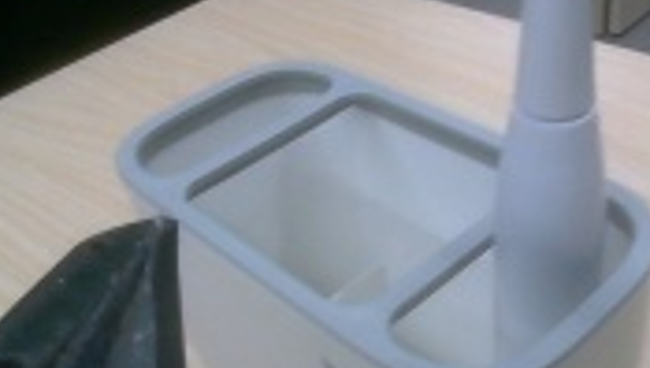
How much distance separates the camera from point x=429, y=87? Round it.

46cm.

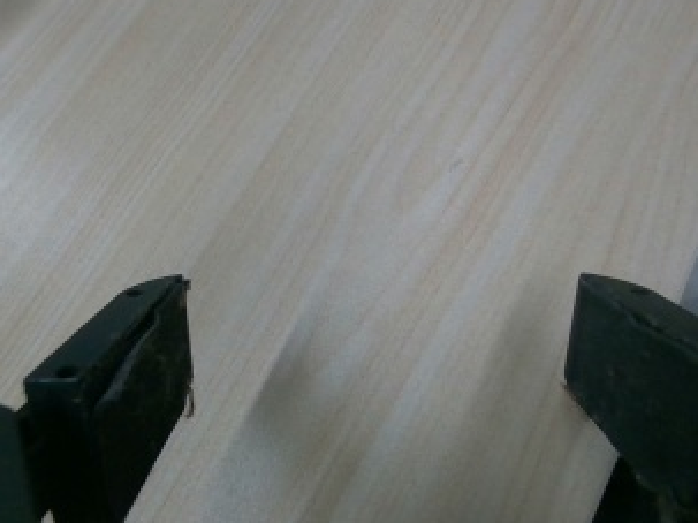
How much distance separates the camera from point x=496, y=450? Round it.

11cm.

